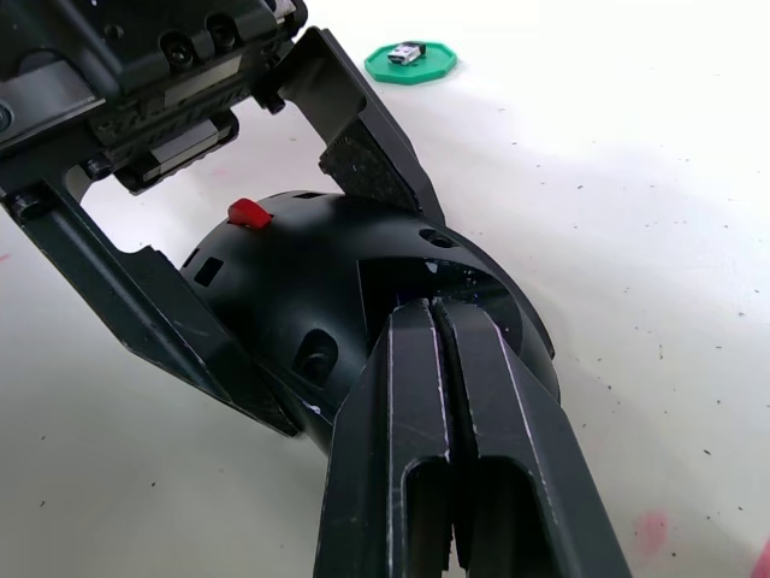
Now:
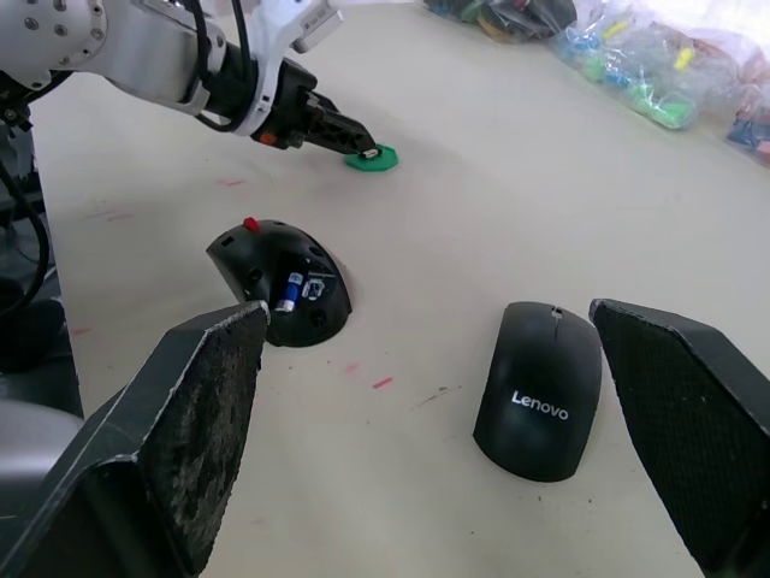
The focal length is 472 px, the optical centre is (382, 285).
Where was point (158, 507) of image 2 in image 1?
on the gripper
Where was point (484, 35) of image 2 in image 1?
out of view
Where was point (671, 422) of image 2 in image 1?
on the gripper
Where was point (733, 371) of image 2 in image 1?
on the gripper
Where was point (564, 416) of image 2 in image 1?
out of view
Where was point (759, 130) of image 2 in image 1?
out of view
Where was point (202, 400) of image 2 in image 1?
on the gripper
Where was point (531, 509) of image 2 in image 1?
out of view
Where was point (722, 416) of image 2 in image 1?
on the gripper
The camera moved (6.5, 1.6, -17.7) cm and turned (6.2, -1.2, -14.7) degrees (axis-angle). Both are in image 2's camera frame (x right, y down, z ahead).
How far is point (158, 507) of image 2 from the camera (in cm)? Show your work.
In image 1: it moves with the camera, so can't triangulate
Depth ~ 5.8 cm
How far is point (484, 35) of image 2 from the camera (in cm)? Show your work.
In image 1: out of view, so can't triangulate
Depth ~ 74.1 cm
